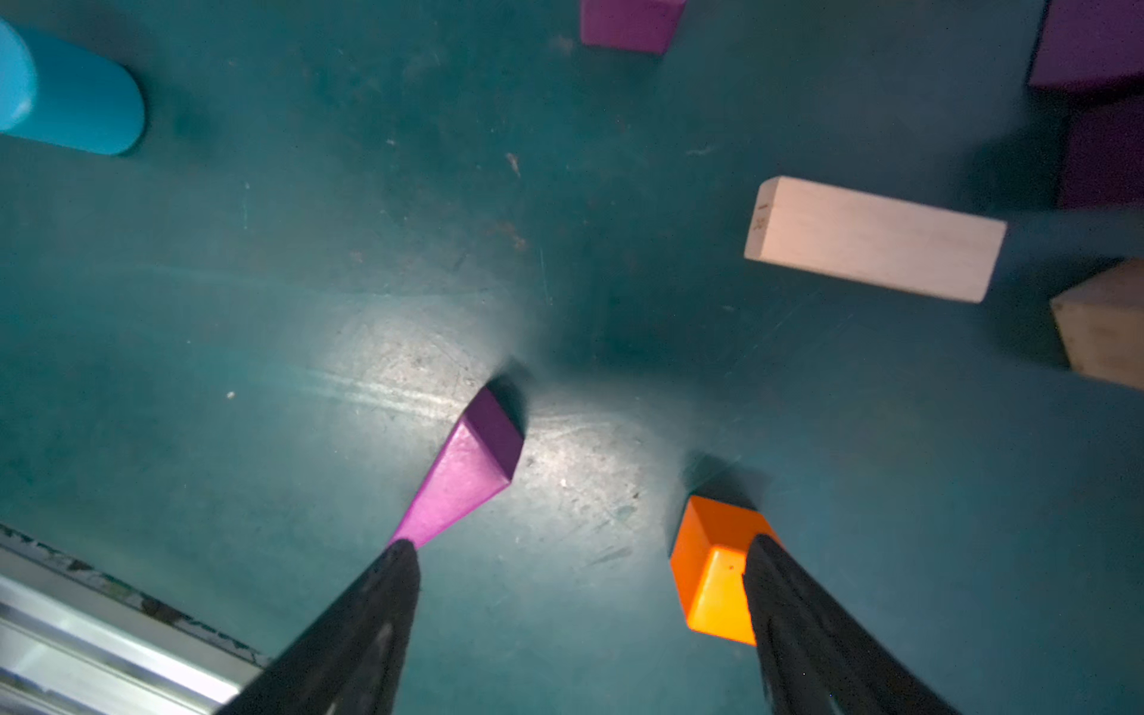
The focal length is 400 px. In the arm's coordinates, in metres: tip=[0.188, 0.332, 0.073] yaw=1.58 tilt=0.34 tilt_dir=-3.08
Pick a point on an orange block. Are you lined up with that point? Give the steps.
Orange block: at (712, 569)
Spot straight below the gripper: (577, 456)
Gap right in the image: about 0.044 m
Gap up in the image: about -0.023 m
Image right, in the arm's axes = (cos(yaw), sin(yaw)) = (cos(1.58), sin(1.58)) = (-0.009, 1.000)
Image up, in the arm's axes = (-sin(yaw), cos(yaw)) = (-1.000, -0.009)
Move = gap right * image right + gap up * image up = 0.044 * (-0.009, 1.000) + (-0.023) * (-1.000, -0.009) = (0.023, 0.044) m
Goal = tip + move = (0.188, 0.332) + (0.023, 0.044) = (0.211, 0.376) m
Length of the move = sqrt(0.023^2 + 0.044^2) = 0.050 m
Lined up (within 0.02 m)? 0.050 >= 0.02, so no
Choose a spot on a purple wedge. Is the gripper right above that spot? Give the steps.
Purple wedge: at (471, 470)
Spot straight below the gripper: (577, 456)
Gap right in the image: about -0.034 m
Gap up in the image: about 0.007 m (measured parallel to the ground, though from here the point appears below the landing spot)
Image right, in the arm's axes = (cos(yaw), sin(yaw)) = (cos(1.58), sin(1.58)) = (-0.009, 1.000)
Image up, in the arm's axes = (-sin(yaw), cos(yaw)) = (-1.000, -0.009)
Move = gap right * image right + gap up * image up = -0.034 * (-0.009, 1.000) + 0.007 * (-1.000, -0.009) = (-0.007, -0.034) m
Goal = tip + move = (0.188, 0.332) + (-0.007, -0.034) = (0.181, 0.298) m
Length of the move = sqrt((-0.007)^2 + (-0.034)^2) = 0.035 m
Lined up (within 0.02 m)? 0.035 >= 0.02, so no
